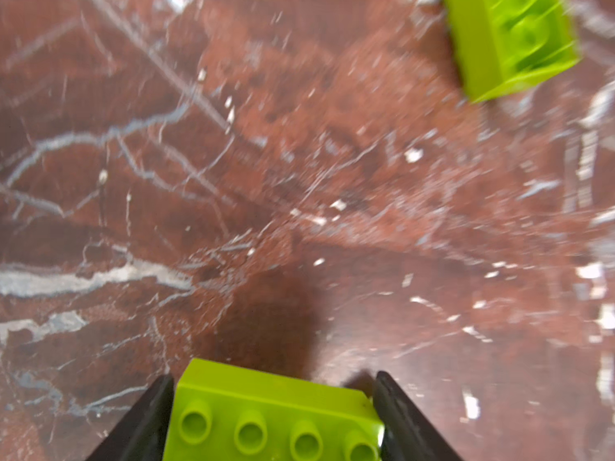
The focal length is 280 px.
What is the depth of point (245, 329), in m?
0.121
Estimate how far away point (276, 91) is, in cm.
12.4
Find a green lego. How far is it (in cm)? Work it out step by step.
Location: (255, 425)
Endpoints: (170, 420), (379, 420)
Apparent size = 379 − 170 = 209 px
Real size ≈ 5.6 cm
Depth = focal length × real size ÷ apparent size = 280 × 5.6 ÷ 209 = 7.5 cm
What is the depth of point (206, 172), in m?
0.120
